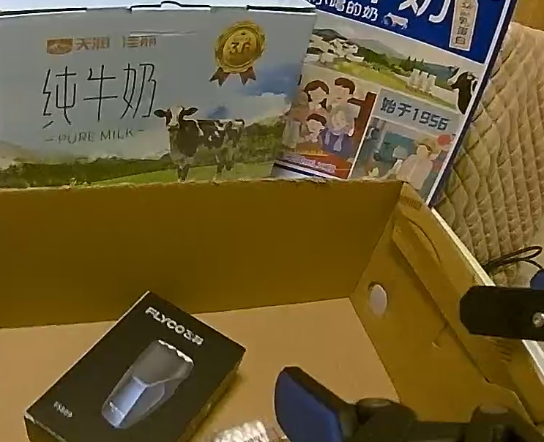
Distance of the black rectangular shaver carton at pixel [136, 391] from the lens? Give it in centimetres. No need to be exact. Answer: Approximately 33 centimetres
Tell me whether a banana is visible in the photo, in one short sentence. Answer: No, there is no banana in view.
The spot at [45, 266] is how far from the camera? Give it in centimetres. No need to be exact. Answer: Approximately 35 centimetres
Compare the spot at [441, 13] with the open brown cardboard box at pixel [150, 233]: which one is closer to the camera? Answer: The open brown cardboard box at pixel [150, 233]
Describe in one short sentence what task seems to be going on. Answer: A gripper seems to be putting items into a cardboard box or taking them out.
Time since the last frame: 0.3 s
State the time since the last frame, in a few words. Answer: 0.3 s
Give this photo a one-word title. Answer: Packing
